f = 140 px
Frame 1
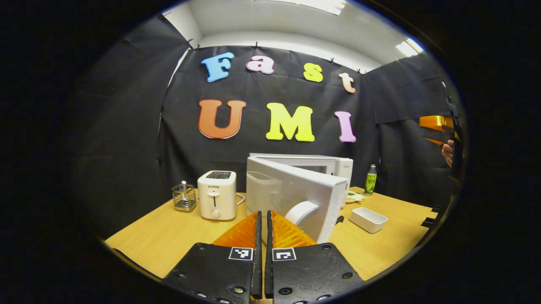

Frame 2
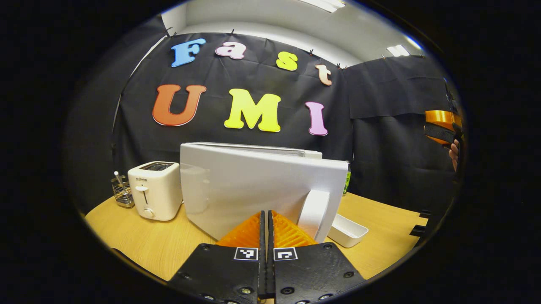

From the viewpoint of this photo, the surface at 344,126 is 1.03 metres away.
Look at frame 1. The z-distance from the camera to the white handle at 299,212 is 0.13 metres.
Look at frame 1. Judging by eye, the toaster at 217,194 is 0.35 metres from the camera.
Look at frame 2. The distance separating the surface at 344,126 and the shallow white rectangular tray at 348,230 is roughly 1.02 metres.
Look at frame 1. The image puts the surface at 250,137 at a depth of 0.85 metres.
